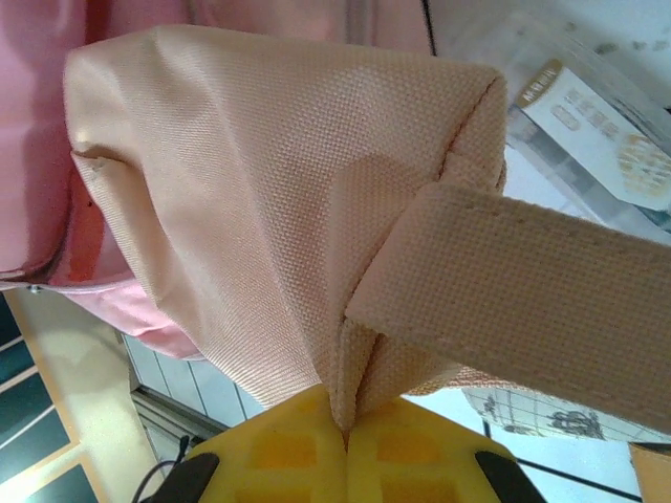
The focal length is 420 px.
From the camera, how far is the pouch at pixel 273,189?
0.093 m
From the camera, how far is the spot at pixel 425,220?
0.064 m
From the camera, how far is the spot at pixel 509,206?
0.060 m
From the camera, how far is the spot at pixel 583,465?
0.235 m
